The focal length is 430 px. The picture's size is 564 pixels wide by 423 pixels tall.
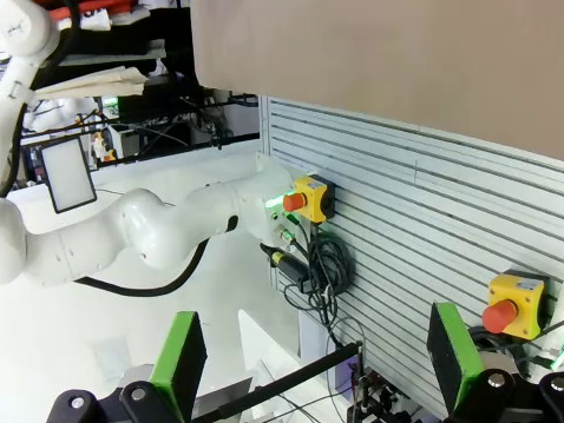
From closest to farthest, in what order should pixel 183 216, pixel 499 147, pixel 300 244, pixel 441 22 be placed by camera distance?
pixel 441 22 < pixel 499 147 < pixel 183 216 < pixel 300 244

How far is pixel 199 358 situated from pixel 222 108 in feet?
10.717

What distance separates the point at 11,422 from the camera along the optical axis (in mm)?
1083

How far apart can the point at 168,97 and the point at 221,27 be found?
2.311 meters

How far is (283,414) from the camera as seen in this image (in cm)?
112.1

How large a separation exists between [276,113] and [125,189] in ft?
1.573

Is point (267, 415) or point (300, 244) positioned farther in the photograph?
point (267, 415)

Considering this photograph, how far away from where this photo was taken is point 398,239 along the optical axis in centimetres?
76.8

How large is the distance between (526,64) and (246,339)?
1.136 metres

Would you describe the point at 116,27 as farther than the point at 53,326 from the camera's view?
Yes

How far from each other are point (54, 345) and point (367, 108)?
1136mm

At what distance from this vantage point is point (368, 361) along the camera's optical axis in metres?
0.939

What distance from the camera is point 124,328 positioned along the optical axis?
1.236 meters

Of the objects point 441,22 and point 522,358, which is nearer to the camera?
point 441,22

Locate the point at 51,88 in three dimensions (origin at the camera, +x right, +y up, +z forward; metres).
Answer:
(-1.057, 0.542, 1.703)

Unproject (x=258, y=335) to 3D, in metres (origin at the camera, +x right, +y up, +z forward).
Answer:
(-0.068, -0.352, 1.186)

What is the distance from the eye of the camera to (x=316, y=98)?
2.111 feet

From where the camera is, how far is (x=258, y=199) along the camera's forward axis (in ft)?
3.148

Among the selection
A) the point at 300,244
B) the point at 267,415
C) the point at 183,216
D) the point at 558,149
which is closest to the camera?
the point at 558,149

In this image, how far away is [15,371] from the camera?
42.59 inches

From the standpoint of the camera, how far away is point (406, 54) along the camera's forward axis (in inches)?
18.53

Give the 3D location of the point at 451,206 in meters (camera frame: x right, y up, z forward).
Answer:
(0.266, 0.006, 0.640)

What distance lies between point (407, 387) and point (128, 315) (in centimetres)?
83.9
